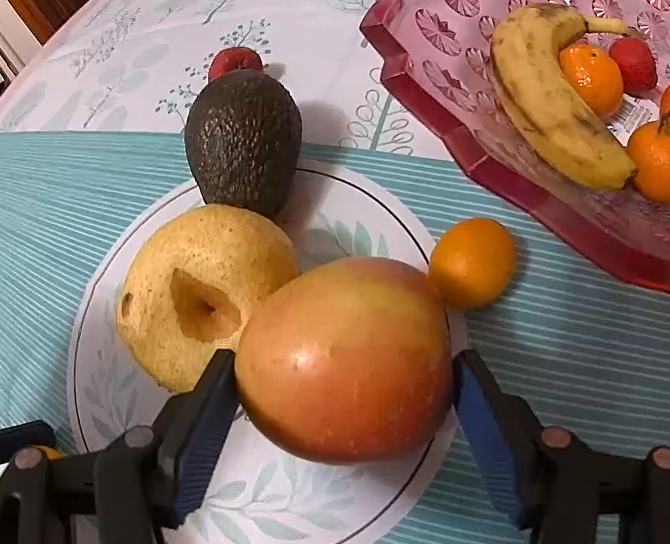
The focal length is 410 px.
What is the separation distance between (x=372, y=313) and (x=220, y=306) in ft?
0.18

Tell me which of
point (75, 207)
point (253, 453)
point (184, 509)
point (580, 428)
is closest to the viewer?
point (184, 509)

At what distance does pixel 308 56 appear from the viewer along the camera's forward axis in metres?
0.24

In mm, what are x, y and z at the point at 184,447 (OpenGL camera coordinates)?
(-32, -38, -77)

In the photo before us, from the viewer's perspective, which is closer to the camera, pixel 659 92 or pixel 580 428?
pixel 580 428

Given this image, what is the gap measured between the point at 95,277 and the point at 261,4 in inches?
10.41

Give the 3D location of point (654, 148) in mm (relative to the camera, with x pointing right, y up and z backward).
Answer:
(136, 51, -127)

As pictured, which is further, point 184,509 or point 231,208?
point 231,208

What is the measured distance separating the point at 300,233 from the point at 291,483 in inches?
4.36

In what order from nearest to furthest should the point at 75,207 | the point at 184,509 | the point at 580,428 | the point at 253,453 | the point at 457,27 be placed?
the point at 184,509 < the point at 580,428 < the point at 253,453 < the point at 457,27 < the point at 75,207

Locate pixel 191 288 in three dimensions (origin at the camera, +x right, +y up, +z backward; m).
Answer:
(-0.047, -0.006, -0.128)

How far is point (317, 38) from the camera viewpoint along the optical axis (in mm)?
253

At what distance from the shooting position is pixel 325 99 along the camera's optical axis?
22.3 centimetres

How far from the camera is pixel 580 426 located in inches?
4.96

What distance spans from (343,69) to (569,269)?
0.580ft

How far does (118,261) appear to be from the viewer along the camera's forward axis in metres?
0.21

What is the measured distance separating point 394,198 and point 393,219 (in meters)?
0.01

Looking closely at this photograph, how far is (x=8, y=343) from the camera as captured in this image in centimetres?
20.9

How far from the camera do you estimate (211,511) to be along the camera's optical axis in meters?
0.14

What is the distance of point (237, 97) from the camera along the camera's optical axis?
16.2 centimetres

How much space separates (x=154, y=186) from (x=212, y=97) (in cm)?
8.5

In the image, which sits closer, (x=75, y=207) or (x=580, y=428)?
(x=580, y=428)

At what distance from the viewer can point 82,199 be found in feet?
0.79
